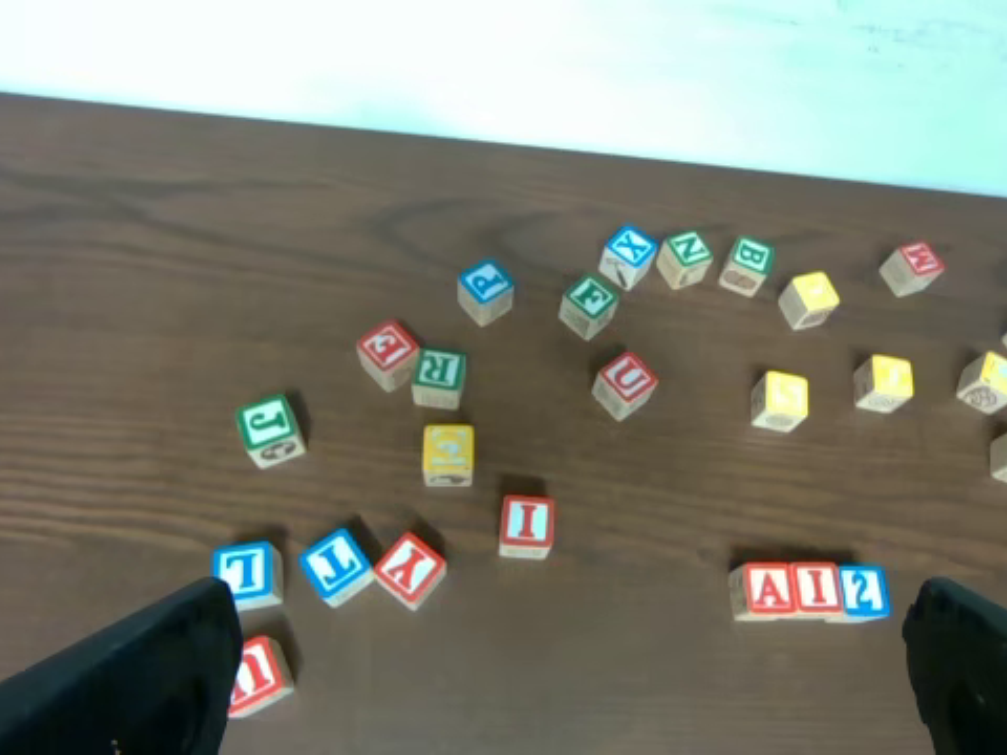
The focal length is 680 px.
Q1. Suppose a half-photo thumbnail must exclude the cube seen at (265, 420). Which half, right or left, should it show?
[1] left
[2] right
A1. 2

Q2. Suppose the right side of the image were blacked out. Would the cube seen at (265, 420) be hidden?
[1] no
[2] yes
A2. 1

